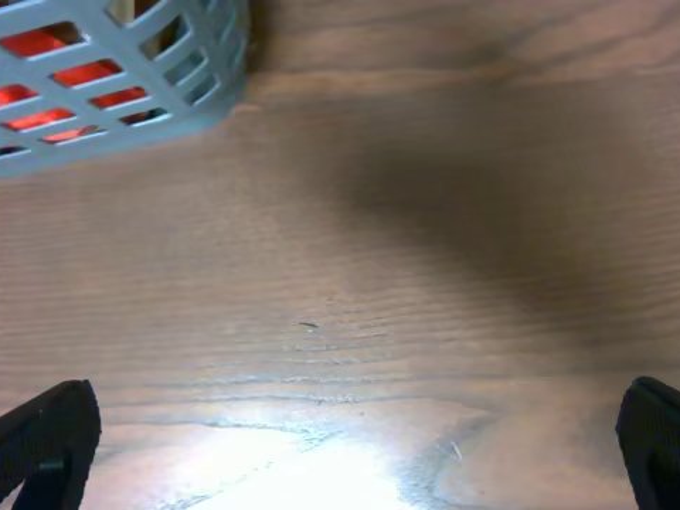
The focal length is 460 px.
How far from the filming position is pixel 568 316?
24.2cm

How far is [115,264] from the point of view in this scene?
0.263 meters

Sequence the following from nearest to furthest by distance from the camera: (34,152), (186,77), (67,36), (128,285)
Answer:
(67,36), (186,77), (34,152), (128,285)

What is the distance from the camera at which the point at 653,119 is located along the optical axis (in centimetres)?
25.4

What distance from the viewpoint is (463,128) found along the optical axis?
26.1cm

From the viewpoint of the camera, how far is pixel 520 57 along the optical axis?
266 millimetres

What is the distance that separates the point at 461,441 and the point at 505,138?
169 mm

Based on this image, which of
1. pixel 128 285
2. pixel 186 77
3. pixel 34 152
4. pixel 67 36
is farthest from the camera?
pixel 128 285

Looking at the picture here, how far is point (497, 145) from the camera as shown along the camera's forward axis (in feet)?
0.849

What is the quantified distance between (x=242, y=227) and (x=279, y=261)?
29 mm

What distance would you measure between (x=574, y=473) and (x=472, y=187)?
161mm

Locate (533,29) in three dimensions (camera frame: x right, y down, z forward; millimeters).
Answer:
(116, -136, 268)

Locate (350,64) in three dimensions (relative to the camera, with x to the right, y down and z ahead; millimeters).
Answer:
(7, -113, 272)

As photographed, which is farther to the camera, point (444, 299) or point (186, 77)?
point (444, 299)

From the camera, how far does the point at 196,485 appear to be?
0.799 feet

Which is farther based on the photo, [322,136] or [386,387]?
[322,136]

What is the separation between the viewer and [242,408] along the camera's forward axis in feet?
0.812

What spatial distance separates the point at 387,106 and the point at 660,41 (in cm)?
16.9

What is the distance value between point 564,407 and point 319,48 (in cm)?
24.5

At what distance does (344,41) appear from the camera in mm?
274

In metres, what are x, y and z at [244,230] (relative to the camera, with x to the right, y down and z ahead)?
(-0.053, -0.014, 0.262)

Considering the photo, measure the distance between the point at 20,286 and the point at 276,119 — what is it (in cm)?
17.1
